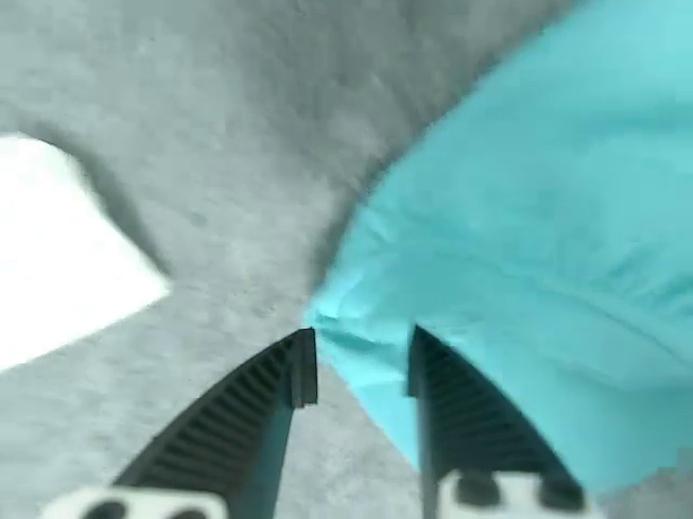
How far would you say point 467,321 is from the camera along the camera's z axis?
185 mm

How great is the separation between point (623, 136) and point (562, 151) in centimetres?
2.0

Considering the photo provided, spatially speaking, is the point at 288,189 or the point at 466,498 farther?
the point at 288,189

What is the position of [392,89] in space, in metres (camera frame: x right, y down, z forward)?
(0.016, -0.056, 0.160)

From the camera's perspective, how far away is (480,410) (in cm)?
9.7

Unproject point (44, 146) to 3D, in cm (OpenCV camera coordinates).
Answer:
(-10.4, -4.0, 17.0)

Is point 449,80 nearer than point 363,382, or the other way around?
point 449,80

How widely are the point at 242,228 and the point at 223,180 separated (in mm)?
19

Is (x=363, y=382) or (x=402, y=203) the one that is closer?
(x=402, y=203)

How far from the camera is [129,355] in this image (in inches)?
7.82

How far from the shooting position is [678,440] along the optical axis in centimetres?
19.7

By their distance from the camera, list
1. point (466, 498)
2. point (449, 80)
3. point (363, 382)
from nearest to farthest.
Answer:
point (466, 498), point (449, 80), point (363, 382)

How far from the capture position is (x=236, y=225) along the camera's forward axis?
0.586 feet

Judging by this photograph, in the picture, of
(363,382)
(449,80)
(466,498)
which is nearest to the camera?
(466,498)

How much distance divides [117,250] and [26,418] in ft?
0.34

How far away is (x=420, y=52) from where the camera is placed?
0.512 feet

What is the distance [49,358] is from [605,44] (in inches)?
9.23

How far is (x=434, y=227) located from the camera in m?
0.17

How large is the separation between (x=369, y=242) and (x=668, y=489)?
0.542 feet

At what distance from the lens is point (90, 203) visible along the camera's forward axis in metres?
0.17

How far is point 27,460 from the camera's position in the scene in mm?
220

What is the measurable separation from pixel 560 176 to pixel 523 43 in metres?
0.04

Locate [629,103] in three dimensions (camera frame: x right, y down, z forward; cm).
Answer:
(9.2, -5.1, 15.8)
